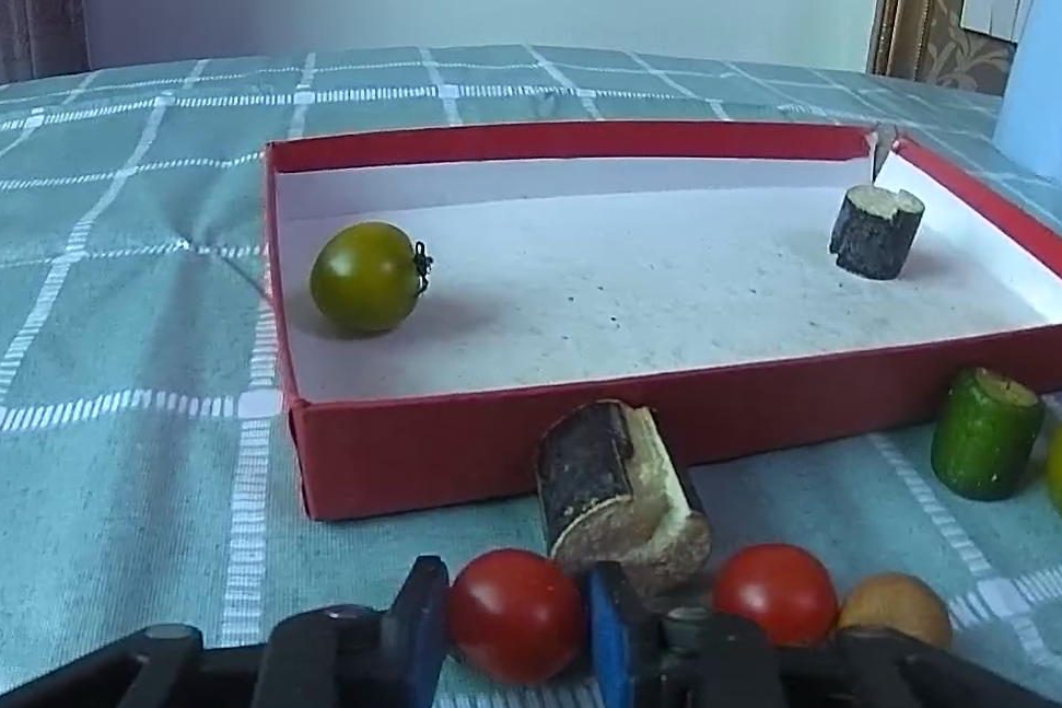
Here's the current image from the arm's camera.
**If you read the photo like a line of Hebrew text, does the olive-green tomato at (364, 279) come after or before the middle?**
After

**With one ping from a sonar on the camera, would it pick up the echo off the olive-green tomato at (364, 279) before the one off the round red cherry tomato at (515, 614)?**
No

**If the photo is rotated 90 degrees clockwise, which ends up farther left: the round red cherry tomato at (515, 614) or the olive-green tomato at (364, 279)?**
The round red cherry tomato

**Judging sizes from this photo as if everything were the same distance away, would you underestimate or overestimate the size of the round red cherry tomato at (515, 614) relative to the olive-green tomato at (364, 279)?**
Overestimate

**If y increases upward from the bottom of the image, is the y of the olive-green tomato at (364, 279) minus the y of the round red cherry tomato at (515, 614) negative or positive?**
Positive

